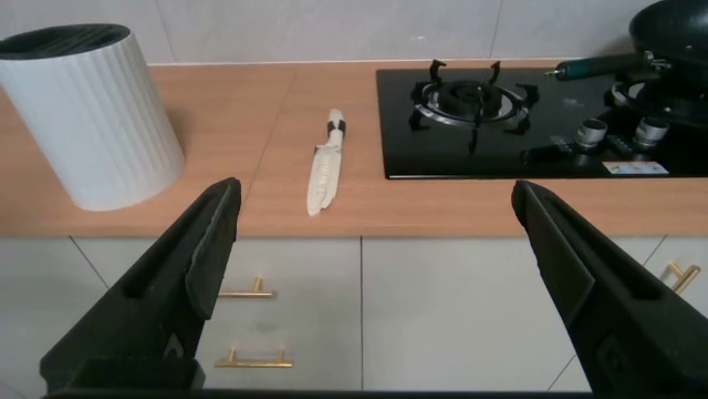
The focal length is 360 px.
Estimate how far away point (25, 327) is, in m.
0.695
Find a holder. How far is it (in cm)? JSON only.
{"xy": [93, 116], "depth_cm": 41.3}
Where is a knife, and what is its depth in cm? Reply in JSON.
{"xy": [324, 175], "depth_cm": 51.3}
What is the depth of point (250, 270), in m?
0.563
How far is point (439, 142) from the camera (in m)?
0.595
